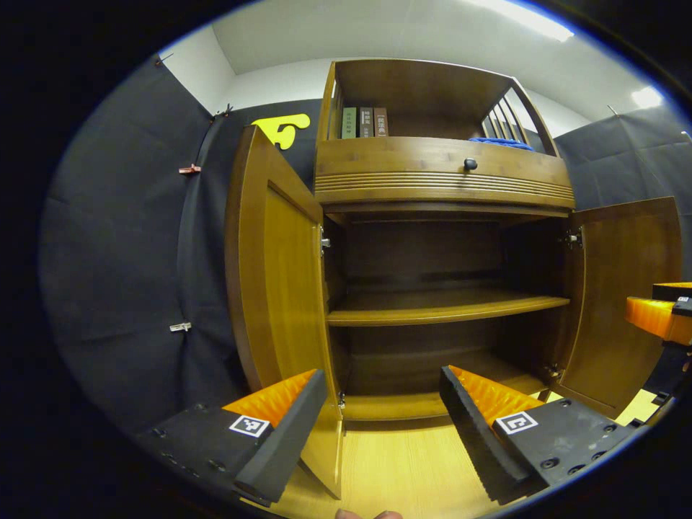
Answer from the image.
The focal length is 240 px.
In this image, the depth of the dark knob at 470,164 is roughly 34.1cm.
In this image, the depth of point 362,401 is roughly 49.8cm.
The z-distance from the camera to the wooden shoe cabinet at 442,180 is 36.9cm.
The scene depth at the bare shelf at 446,306 is 44.2cm.
Between point 375,381 and the dark knob at 470,164, the distance is 68.5cm.
Seen from the camera, the blue cloth at 504,142 lies at a depth of 42.6cm.
The front-to-back separation from point 283,269 back to point 477,342 is 51.4cm.
